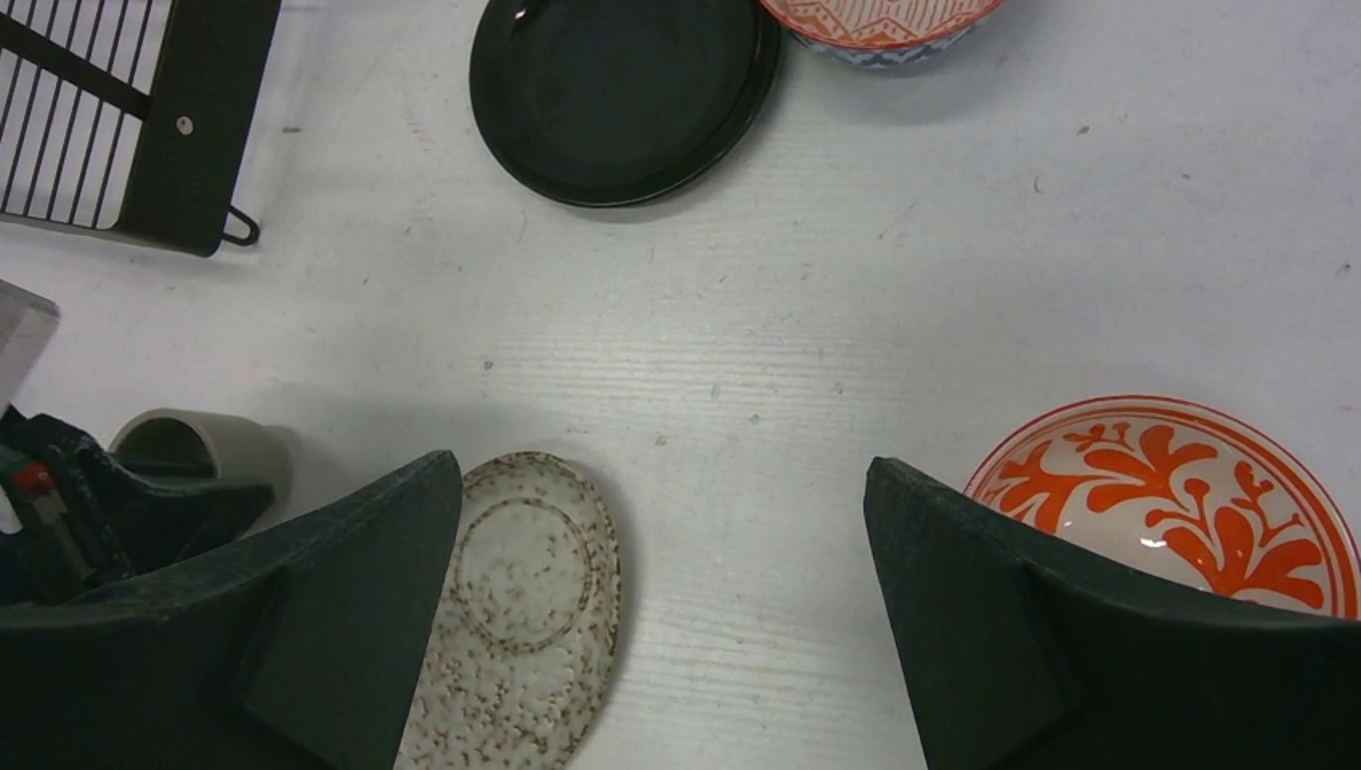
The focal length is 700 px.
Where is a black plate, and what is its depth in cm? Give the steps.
Location: (617, 84)
Edges: (472, 103), (761, 103)
Span in pixels = 761 - 472 = 289 px
True span ~ 14.0 cm
Distance from the camera = focal length * true span / span in pixels = 700 * 14.0 / 289 = 33.9 cm
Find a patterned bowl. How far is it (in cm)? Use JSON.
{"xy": [1137, 474], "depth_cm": 24.7}
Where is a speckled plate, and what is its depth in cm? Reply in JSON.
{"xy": [517, 666], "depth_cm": 31.2}
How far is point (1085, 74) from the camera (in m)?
0.29
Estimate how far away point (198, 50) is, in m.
0.32
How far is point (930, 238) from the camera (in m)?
0.30
